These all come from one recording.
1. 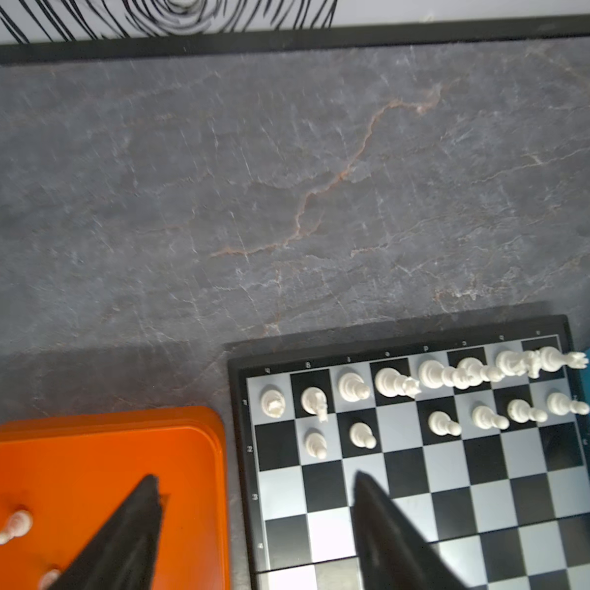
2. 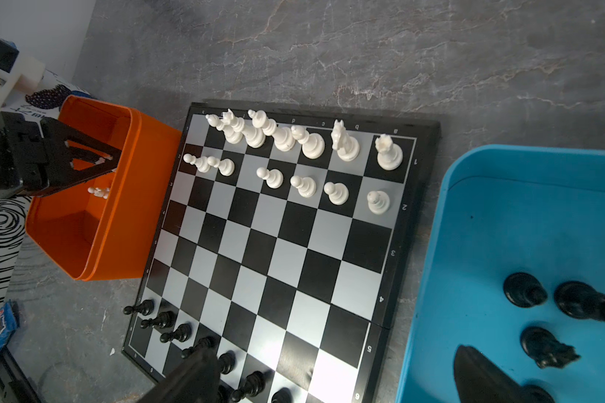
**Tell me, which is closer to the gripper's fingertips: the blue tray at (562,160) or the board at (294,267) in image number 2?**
The board

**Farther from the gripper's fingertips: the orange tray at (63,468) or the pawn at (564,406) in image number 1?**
The pawn

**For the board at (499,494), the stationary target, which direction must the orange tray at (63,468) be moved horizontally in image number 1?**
Right

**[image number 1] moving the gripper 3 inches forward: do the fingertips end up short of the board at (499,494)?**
Yes

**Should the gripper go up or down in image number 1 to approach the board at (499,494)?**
Down

